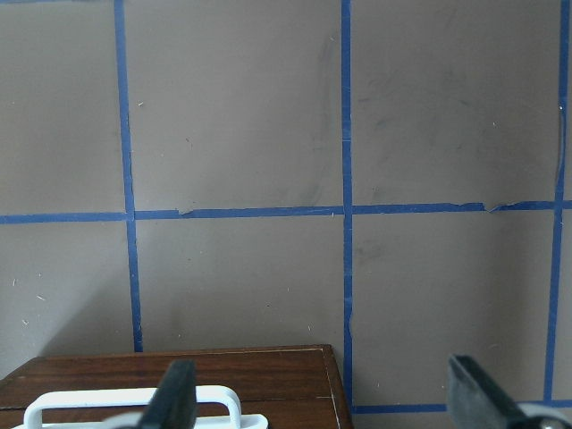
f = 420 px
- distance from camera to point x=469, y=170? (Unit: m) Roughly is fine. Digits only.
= 0.46
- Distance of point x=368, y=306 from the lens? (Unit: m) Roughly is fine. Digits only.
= 0.47
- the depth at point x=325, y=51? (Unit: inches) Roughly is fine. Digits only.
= 17
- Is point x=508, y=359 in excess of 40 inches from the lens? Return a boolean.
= False
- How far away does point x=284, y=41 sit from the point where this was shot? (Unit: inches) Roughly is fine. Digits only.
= 17
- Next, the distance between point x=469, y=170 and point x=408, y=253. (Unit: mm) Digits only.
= 113
